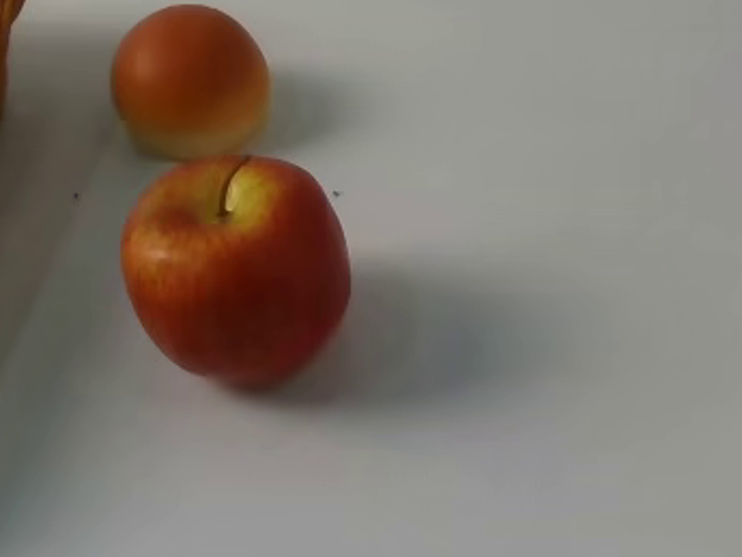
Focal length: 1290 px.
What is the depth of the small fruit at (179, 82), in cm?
53.5
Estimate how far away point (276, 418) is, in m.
0.462
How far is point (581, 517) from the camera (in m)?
0.424
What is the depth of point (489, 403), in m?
0.460
